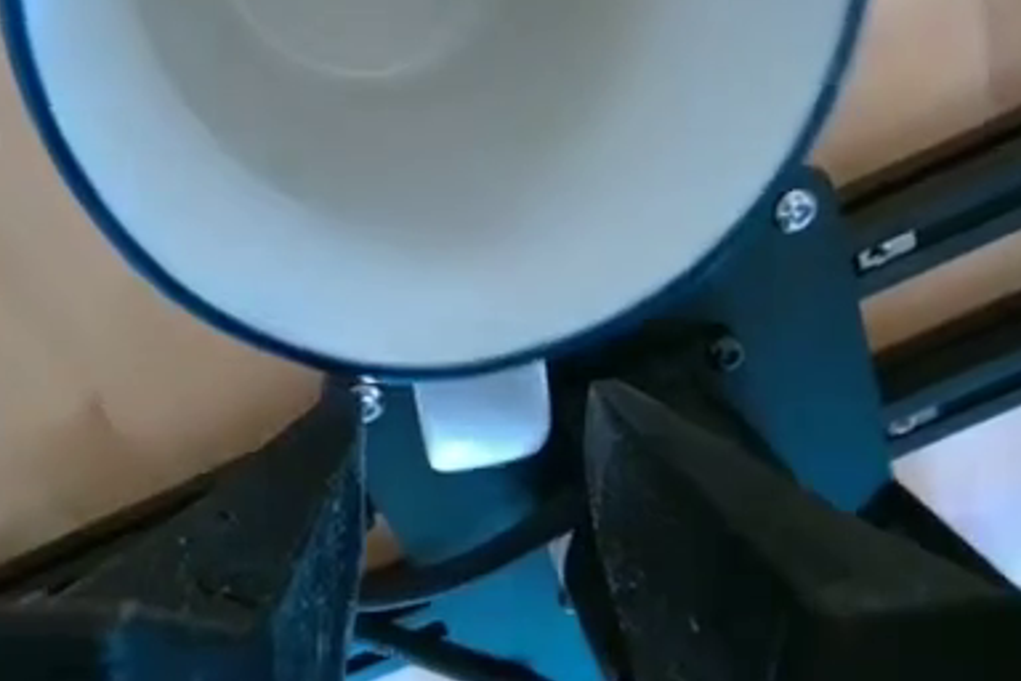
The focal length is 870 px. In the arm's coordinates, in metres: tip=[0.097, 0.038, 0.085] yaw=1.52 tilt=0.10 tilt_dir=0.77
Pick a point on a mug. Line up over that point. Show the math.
Mug: pixel (432, 46)
Spot straight below the gripper: (400, 180)
Gap right in the image ≈ 0.004 m
Gap up in the image ≈ 0.034 m
Image right, in the arm's axes = (cos(yaw), sin(yaw)) = (cos(1.52), sin(1.52)) = (0.051, 0.999)
Image up, in the arm's axes = (-sin(yaw), cos(yaw)) = (-0.999, 0.051)
Move = gap right * image right + gap up * image up = 0.004 * (0.051, 0.999) + 0.034 * (-0.999, 0.051) = (-0.034, 0.006) m
New position = tip + move = (0.097, 0.038) + (-0.034, 0.006) = (0.063, 0.044) m
Distance to move = sqrt((-0.034)^2 + 0.006^2) = 0.035 m
Already lined up (within 0.02 m)? 0.035 >= 0.02, so no
